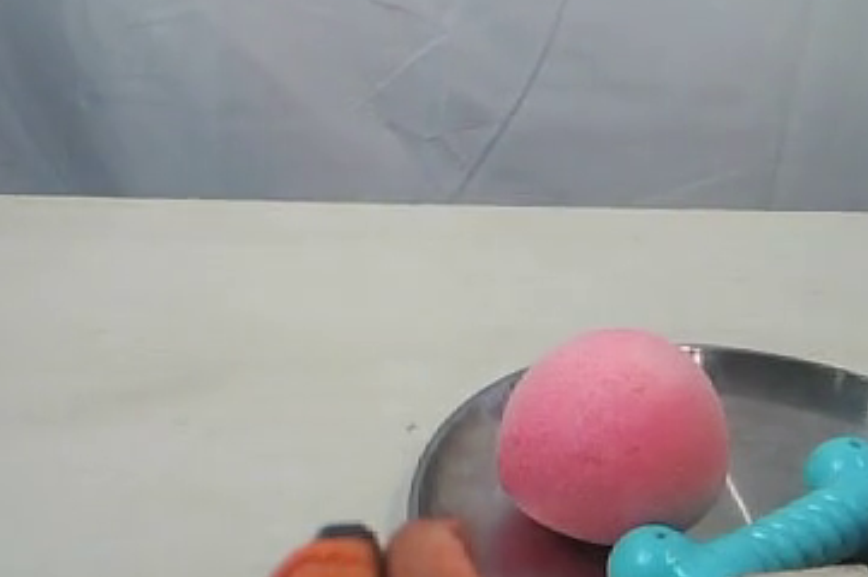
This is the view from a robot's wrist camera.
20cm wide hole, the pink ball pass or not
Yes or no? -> yes
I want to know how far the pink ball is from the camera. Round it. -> I'd estimate 40cm.
